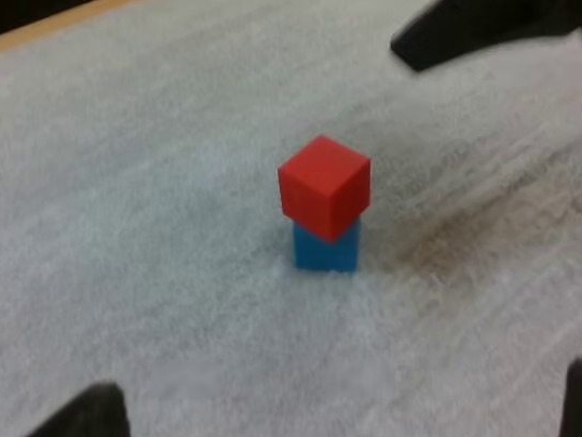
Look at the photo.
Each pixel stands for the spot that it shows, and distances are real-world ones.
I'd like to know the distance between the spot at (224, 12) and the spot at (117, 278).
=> 26.5cm
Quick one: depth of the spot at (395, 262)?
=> 36.0cm
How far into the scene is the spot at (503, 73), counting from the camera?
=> 45.5cm
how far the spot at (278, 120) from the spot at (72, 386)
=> 21.3cm
